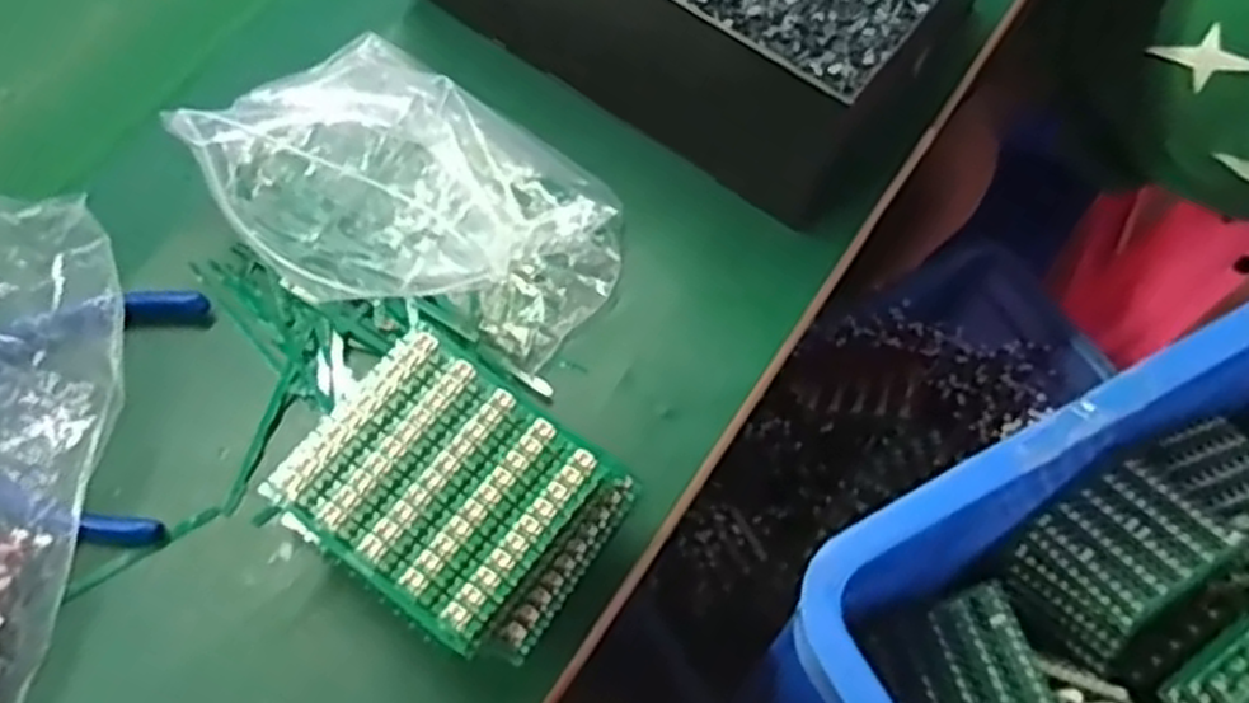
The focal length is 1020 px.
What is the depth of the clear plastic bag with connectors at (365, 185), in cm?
43.4
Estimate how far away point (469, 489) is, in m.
0.345
